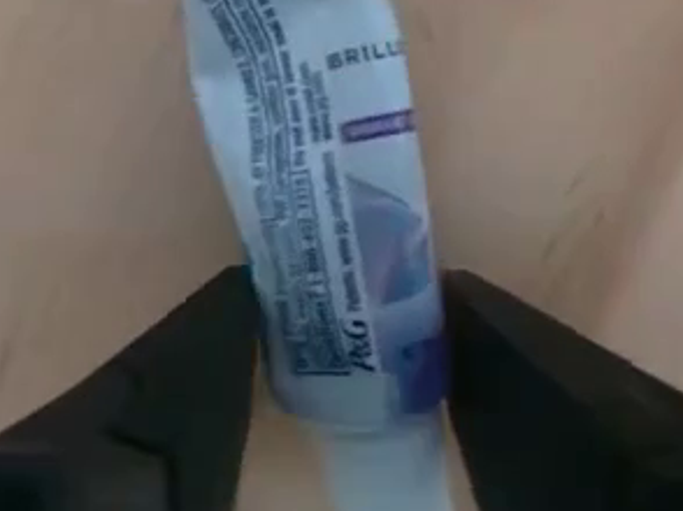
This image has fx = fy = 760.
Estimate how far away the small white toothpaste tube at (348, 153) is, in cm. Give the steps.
Physical size ≈ 2.5 cm
Edges: (218, 175), (420, 141)
Size in the image = √((420 − 218)² + (175 − 141)²) = 205 px
Depth = focal length × physical size / size in the image = 760 × 2.5 / 205 = 9.3 cm
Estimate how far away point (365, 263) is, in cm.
8.8
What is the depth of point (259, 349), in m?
0.10
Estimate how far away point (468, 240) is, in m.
0.11
